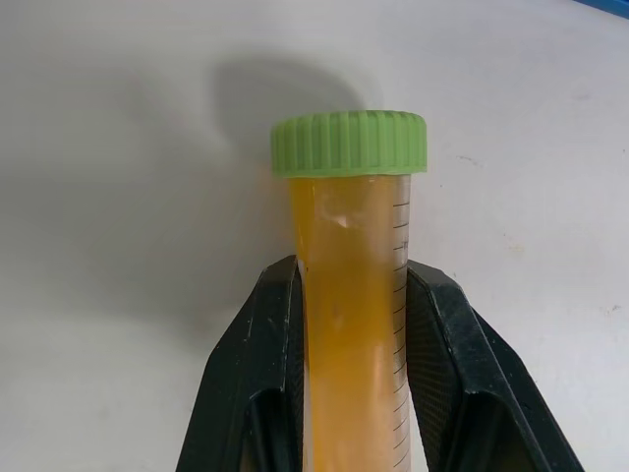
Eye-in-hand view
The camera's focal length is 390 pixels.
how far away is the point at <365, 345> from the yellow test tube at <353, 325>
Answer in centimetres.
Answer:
~0.5 cm
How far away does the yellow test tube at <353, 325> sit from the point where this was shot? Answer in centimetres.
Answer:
It's about 8.4 cm away.
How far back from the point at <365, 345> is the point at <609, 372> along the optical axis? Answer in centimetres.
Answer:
Depth difference is 5.0 cm.
